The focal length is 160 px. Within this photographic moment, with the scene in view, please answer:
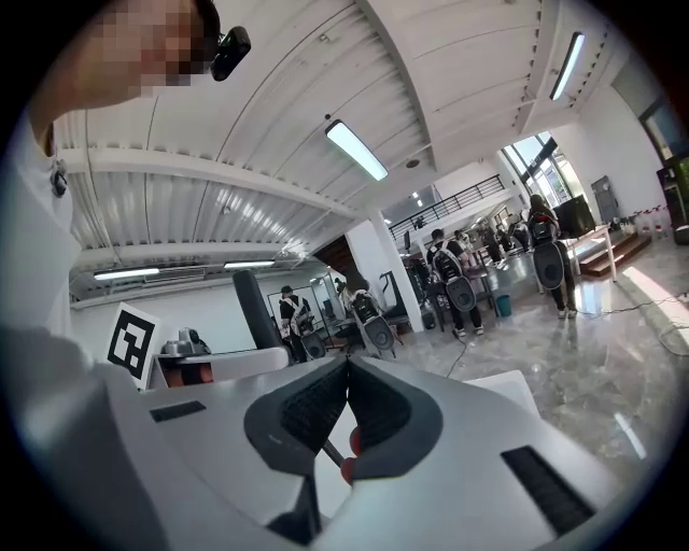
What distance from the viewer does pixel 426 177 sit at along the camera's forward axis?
8.563 ft

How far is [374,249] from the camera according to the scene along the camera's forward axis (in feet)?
13.15

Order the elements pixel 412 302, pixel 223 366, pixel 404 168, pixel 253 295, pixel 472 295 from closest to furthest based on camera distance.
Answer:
pixel 223 366, pixel 253 295, pixel 472 295, pixel 404 168, pixel 412 302

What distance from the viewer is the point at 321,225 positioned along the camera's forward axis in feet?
11.81

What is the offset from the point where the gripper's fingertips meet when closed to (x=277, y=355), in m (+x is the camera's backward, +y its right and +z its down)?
(-0.037, -0.064, 0.025)

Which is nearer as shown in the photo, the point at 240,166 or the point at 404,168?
the point at 240,166

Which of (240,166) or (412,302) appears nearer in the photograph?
(240,166)

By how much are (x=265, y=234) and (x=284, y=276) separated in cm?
198.2

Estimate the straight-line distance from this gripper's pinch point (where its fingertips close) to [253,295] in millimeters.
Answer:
126

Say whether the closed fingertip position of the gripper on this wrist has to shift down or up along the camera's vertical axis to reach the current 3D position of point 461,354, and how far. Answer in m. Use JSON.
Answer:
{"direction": "down", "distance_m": 0.910}

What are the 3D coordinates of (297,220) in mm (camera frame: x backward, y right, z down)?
(-3017, -1006, -1112)

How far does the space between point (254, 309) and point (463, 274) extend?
2.32 meters

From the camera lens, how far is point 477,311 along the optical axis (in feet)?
6.12

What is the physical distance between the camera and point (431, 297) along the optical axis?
265.6 cm

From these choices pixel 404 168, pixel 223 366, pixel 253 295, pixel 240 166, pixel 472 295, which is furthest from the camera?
pixel 404 168

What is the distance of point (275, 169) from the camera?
1.67 meters

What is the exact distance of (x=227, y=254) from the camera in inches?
119.64

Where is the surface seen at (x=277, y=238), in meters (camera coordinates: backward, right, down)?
(-3.368, -1.582, -0.846)

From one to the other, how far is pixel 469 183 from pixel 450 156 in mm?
5660

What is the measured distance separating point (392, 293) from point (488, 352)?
2.45 metres

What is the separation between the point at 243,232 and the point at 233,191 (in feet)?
3.63

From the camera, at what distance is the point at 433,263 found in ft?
6.71

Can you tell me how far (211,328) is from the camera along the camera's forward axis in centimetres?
307.0

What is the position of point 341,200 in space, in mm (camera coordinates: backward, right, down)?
(-2868, -133, -1419)

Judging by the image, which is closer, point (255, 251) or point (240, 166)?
point (240, 166)

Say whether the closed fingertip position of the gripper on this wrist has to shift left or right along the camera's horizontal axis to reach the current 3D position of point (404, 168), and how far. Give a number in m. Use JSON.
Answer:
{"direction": "right", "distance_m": 0.968}

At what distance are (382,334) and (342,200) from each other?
239.5 cm
